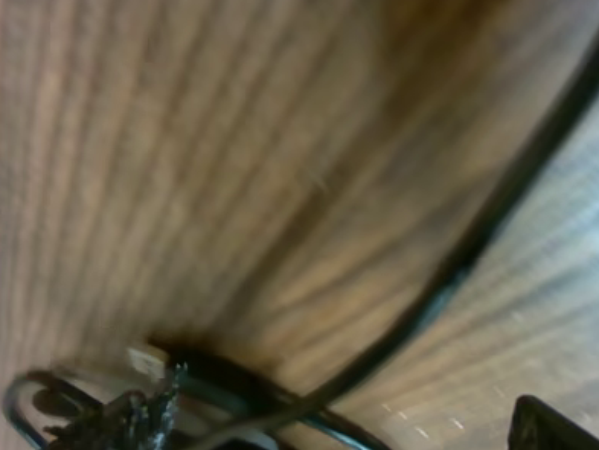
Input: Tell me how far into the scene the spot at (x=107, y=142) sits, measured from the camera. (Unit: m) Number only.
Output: 0.12
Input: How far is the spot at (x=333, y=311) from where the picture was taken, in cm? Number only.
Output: 13
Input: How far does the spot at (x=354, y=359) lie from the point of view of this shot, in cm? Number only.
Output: 14
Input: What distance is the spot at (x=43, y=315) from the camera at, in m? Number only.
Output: 0.17
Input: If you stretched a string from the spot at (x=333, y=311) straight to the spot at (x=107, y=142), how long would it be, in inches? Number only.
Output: 3
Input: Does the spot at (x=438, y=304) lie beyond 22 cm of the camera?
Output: no
